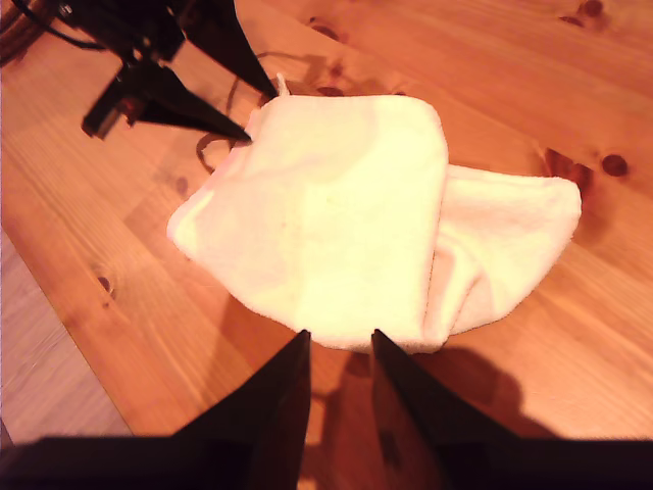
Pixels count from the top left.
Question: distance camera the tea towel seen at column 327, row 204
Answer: Roughly 0.283 m.

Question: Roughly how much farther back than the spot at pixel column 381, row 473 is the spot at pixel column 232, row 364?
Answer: Roughly 0.052 m.

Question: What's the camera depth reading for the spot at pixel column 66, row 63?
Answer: Roughly 0.512 m.

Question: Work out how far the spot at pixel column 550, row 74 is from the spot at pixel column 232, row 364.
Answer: Roughly 0.295 m.

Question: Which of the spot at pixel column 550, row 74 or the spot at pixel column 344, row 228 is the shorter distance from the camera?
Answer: The spot at pixel column 344, row 228.

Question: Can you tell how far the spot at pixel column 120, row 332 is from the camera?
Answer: Roughly 0.347 m.

